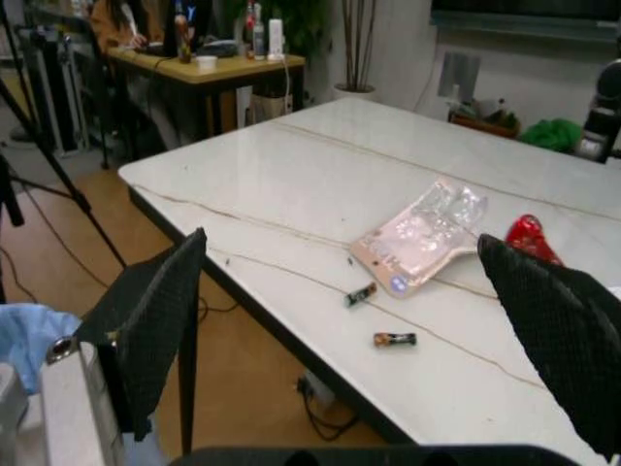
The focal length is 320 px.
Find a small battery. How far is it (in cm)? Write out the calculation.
Location: (361, 295)
Edges: (345, 302), (377, 287)
Size in pixels = sqrt((377 - 345)^2 + (302 - 287)^2) = 35 px
Actual size ≈ 4.2 cm
Depth = focal length * actual size / size in pixels = 320 * 4.2 / 35 = 38.4 cm
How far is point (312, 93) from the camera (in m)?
3.288
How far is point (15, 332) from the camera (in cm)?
29.3
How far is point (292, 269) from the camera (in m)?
0.399
